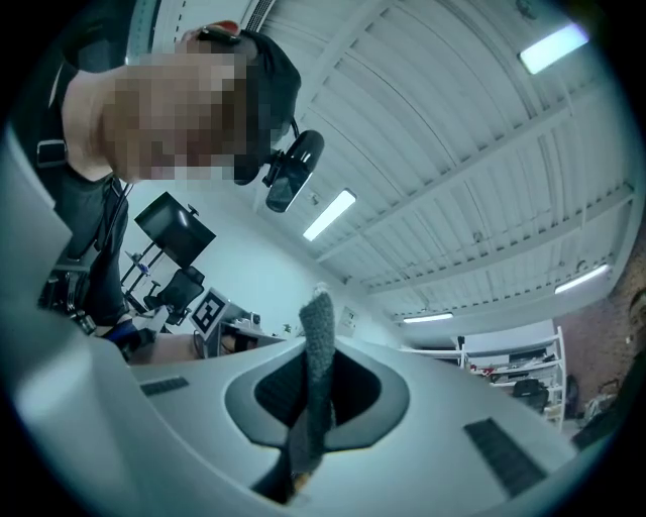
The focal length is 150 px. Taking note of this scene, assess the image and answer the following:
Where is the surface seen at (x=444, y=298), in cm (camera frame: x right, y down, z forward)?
(294.0, 101.3, 303.6)

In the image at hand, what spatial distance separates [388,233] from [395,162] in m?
1.151

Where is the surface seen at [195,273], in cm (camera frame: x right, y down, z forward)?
(-196.3, 25.1, 190.6)

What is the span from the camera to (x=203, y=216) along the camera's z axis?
239.2 centimetres

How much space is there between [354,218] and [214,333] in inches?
99.97

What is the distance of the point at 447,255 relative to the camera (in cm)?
220.4

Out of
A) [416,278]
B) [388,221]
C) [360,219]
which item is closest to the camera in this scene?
[388,221]

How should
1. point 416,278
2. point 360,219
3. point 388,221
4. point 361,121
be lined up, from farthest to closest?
point 416,278 > point 360,219 > point 388,221 > point 361,121

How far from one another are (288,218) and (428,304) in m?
4.099

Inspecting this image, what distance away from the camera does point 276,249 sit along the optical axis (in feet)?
10.050

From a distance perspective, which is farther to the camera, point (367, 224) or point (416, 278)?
point (416, 278)

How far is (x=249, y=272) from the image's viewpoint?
2615mm

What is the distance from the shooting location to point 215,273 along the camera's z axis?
7.422 ft

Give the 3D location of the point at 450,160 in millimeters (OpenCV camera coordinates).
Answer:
(1471, -1120, 1263)

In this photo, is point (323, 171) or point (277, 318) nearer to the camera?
point (323, 171)

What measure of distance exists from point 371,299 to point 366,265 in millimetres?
1403

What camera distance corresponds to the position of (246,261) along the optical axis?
2644 mm

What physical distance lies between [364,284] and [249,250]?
9.470 ft

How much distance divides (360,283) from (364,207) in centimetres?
226.2

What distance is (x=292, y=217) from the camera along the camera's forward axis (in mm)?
3046

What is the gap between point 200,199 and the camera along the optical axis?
7.943ft

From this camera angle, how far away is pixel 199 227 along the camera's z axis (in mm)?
1857
